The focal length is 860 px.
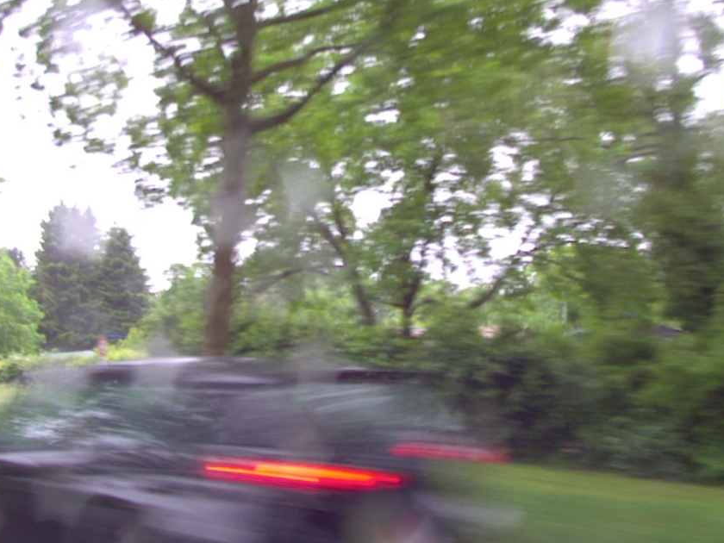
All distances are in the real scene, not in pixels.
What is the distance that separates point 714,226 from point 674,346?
2.81 m

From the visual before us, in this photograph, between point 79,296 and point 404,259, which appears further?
point 79,296

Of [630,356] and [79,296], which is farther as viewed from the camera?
[79,296]

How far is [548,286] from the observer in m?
28.4

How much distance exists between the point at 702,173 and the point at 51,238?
68107mm

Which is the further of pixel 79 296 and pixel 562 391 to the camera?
pixel 79 296

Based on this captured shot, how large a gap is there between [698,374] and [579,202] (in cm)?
569

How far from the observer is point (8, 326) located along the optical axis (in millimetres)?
56121

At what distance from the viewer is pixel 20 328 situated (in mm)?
58178

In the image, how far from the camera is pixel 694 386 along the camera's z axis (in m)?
17.3

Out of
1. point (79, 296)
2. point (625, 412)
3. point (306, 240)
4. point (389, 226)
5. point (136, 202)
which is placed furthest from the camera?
point (79, 296)

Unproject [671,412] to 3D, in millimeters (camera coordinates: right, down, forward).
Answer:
(5896, 2634, 16688)

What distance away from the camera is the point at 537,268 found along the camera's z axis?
2936 cm

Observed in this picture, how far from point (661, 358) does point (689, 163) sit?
3956 mm

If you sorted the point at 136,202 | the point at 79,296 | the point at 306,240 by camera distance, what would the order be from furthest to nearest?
the point at 79,296 > the point at 306,240 > the point at 136,202

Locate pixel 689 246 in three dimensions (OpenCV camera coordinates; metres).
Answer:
(7.13, -0.50, 19.48)

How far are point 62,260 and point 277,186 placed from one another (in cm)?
6308

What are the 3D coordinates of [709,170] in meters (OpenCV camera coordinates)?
(6.64, -1.85, 17.21)

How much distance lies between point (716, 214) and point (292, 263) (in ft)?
46.3

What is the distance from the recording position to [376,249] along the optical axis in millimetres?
22507

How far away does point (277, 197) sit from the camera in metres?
20.3

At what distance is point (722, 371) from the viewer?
16.6 meters

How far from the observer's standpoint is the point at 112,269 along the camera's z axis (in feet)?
254
